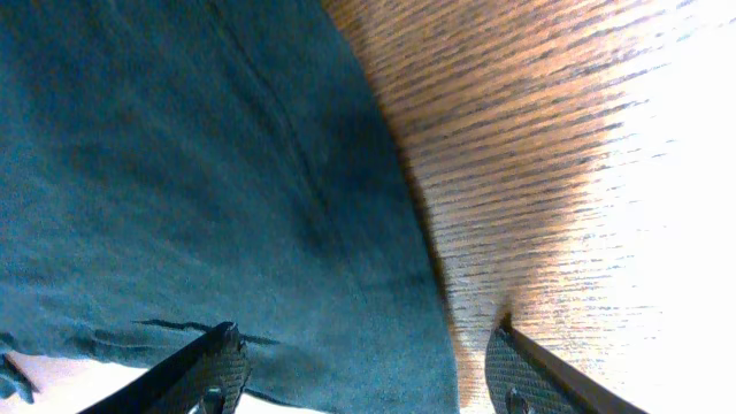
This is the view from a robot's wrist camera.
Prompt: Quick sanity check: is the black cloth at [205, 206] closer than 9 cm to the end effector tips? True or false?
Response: True

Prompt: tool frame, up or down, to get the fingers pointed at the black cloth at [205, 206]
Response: Up

